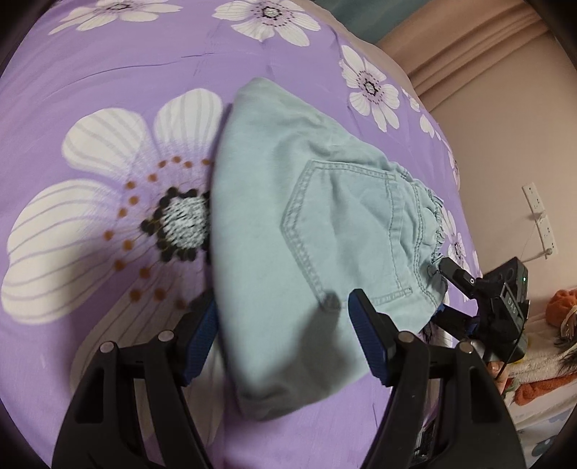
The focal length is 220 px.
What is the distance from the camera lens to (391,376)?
61 millimetres

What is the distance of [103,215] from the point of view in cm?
8.3

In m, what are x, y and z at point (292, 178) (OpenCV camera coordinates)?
(0.002, -0.035, 0.132)

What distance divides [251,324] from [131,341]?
59 millimetres

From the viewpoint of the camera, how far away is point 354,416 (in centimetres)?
11.7

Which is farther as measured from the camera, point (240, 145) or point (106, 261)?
point (240, 145)

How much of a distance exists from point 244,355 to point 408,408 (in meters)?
0.07

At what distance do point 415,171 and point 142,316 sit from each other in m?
0.51

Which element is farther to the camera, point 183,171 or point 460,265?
point 460,265

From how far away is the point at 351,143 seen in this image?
6.23 inches

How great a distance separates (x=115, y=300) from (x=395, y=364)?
120 millimetres

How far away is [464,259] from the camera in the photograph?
0.45 m

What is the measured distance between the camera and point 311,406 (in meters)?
0.11

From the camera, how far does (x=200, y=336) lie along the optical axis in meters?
0.08

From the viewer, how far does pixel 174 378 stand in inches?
2.07

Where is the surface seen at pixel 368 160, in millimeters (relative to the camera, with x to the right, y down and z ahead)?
(63, -61, 164)

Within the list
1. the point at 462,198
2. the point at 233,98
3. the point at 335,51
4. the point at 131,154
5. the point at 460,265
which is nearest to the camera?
the point at 131,154

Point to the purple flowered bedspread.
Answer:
(108, 90)
